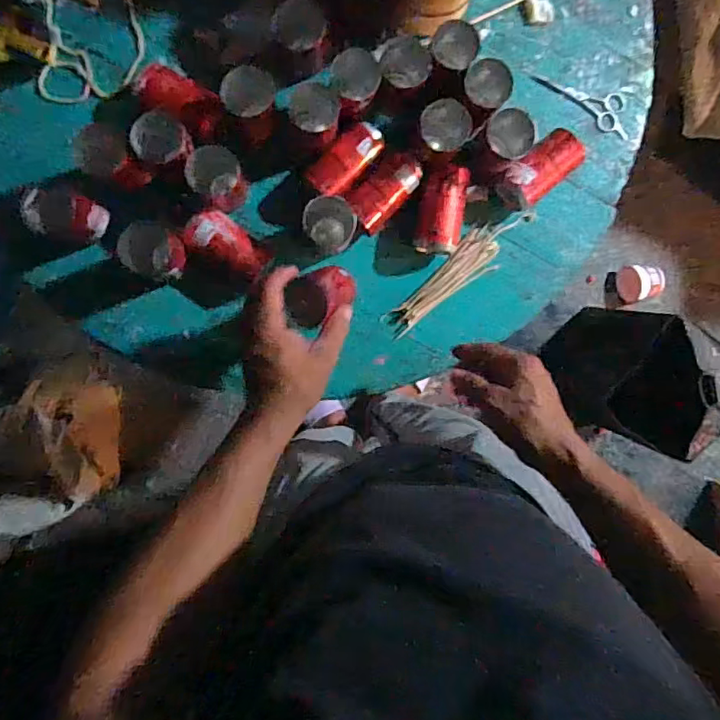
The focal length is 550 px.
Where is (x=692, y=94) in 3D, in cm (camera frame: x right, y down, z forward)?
(78.1, -62.5, 124.3)

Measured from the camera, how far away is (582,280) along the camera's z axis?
1.42 m

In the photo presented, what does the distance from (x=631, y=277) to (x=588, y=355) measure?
0.25 metres

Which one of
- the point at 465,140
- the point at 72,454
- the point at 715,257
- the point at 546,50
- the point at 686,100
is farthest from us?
the point at 715,257

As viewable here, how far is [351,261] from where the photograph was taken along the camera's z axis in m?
0.65

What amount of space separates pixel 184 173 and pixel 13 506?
0.84 meters

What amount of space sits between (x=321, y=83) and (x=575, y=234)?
14.00 inches

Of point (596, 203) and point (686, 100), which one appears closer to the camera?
point (596, 203)

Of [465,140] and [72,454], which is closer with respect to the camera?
[465,140]

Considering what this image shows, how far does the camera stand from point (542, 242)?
2.188ft

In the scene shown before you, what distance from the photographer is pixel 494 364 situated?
0.54 m

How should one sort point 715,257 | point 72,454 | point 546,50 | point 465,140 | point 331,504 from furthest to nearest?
point 715,257 > point 72,454 > point 546,50 > point 465,140 > point 331,504

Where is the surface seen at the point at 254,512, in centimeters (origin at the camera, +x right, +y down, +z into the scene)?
(-8.9, 12.6, 46.7)

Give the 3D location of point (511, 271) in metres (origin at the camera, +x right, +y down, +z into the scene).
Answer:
(0.189, -0.112, 0.675)

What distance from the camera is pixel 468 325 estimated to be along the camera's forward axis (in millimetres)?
681

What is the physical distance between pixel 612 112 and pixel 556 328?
843mm

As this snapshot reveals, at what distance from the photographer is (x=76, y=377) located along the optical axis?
129.4cm

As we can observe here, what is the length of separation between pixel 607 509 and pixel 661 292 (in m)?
1.16

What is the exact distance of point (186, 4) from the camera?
0.61 metres

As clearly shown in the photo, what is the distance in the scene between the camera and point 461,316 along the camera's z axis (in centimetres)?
68.1

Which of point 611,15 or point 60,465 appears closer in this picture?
point 611,15

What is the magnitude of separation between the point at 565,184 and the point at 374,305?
27.7cm

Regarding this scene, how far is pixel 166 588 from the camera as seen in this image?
403 millimetres
